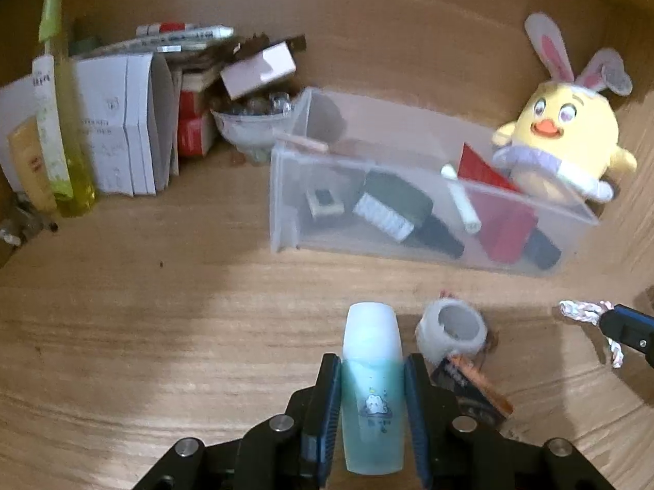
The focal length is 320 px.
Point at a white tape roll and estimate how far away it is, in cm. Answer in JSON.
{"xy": [439, 326], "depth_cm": 17.2}
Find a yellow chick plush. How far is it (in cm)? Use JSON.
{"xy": [565, 133], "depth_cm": 29.9}
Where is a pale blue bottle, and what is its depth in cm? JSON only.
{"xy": [373, 403], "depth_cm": 10.8}
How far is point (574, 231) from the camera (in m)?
0.221
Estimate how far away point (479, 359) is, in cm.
19.2
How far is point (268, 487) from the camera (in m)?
0.052
